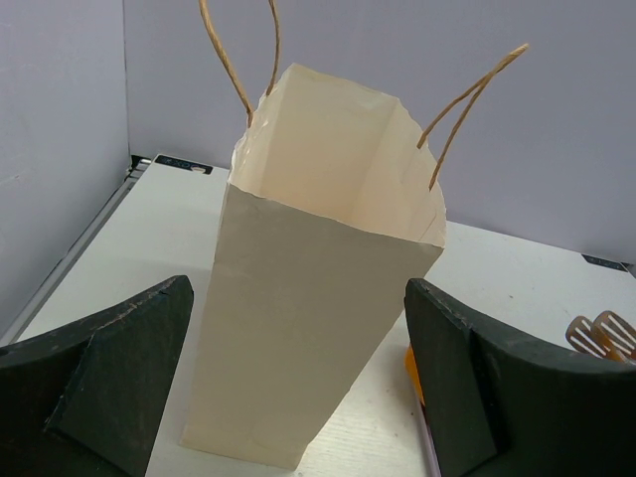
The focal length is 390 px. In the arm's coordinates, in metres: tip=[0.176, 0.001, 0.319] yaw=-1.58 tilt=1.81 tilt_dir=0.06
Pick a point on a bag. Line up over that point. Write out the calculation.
Bag: at (292, 278)
Going straight down, the gripper lands: below the image
Error right in the image ≈ 0.007 m
Error up in the image ≈ 0.059 m
Image right, in the arm's axes = (cos(yaw), sin(yaw)) = (cos(-1.58), sin(-1.58)) = (-0.009, -1.000)
Image up, in the arm's axes = (-sin(yaw), cos(yaw)) = (1.000, -0.009)
Move = error right · image right + error up · image up = 0.007 · (-0.009, -1.000) + 0.059 · (1.000, -0.009) = (0.059, -0.008) m
Target = tip + move = (0.176, 0.001) + (0.059, -0.008) = (0.235, -0.007) m
Length of the move = √(0.059² + (-0.008)²) = 0.060 m
Lined up before moving (within 0.02 m)? 0.060 ≥ 0.02, so no
